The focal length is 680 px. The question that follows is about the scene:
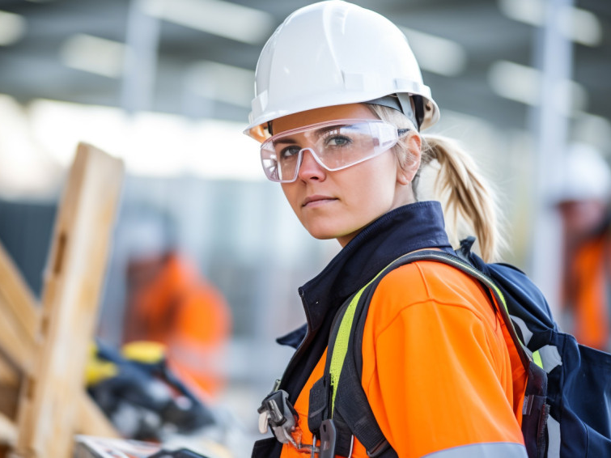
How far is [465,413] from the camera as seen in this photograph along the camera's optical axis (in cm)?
95

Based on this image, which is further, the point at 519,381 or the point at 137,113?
the point at 137,113

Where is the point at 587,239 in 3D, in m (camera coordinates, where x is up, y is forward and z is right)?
(-0.06, 3.93, 1.62)

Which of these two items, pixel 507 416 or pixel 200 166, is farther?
pixel 200 166

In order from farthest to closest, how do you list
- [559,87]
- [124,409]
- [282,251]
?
[282,251] > [559,87] > [124,409]

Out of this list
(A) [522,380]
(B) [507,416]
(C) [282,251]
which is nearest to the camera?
(B) [507,416]

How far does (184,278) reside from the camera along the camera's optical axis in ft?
17.3

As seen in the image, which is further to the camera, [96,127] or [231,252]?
[96,127]

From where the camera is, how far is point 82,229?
1956 mm

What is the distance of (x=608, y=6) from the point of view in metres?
5.23

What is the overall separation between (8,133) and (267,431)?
9131mm

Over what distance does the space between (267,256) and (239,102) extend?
2179 mm

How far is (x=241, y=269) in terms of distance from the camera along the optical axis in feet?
25.5

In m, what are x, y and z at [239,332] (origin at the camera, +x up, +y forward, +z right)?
(-1.19, 7.83, -0.75)

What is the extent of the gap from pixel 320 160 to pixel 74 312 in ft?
3.35

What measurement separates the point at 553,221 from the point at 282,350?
3.54 meters

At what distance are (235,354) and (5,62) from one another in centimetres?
562

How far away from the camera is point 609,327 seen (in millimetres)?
3555

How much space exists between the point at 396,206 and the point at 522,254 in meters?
4.14

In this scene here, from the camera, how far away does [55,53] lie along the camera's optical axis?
31.4ft

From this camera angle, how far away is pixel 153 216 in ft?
20.6

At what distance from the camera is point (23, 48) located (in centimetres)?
956

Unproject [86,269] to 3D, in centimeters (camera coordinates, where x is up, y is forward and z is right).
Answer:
(-12, 199, -64)
